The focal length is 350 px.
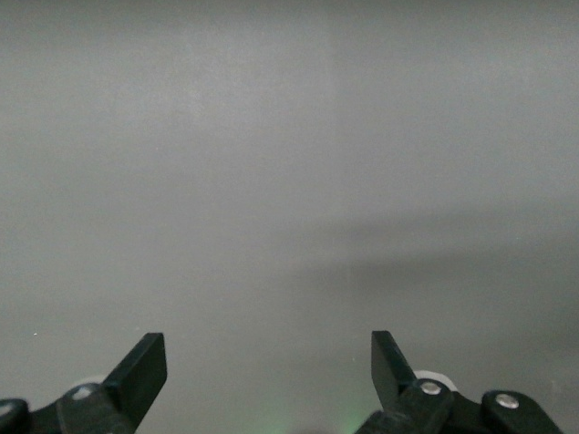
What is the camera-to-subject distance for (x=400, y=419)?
87 mm

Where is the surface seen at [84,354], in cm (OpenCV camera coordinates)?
(-37.2, 24.9, 63.5)

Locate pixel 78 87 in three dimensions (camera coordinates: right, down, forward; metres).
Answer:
(-0.322, -0.197, 0.540)

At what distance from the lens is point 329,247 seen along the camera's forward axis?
58.5 centimetres

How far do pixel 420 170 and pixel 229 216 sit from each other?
1.032ft

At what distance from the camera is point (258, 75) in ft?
1.742

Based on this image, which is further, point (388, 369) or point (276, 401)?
point (276, 401)

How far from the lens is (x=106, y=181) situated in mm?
569

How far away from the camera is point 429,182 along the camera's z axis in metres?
0.559

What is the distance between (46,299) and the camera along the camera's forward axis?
0.614m

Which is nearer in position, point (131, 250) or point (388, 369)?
point (388, 369)

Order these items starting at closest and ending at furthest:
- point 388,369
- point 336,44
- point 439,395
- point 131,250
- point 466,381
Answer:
1. point 439,395
2. point 388,369
3. point 336,44
4. point 131,250
5. point 466,381

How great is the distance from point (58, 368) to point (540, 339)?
34.19 inches

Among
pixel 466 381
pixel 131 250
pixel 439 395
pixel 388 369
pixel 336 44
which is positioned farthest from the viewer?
pixel 466 381

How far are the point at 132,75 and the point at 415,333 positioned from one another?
0.625 meters

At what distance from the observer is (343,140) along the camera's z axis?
0.549 metres

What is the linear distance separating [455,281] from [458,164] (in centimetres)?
19.6

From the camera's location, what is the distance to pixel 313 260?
59.0cm

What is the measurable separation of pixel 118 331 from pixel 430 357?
0.560 meters

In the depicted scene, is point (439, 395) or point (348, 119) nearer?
point (439, 395)

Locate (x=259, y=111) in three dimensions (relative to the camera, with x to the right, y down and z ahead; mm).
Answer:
(-46, -161, 542)

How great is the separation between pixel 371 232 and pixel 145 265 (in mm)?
383

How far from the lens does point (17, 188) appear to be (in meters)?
0.574
